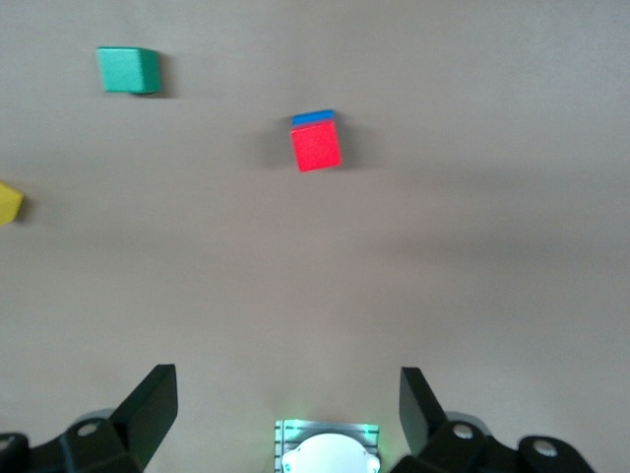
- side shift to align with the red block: 0.4 inches right
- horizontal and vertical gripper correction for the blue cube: 0.3 inches right, then 6.6 inches up
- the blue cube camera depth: 17.9 inches
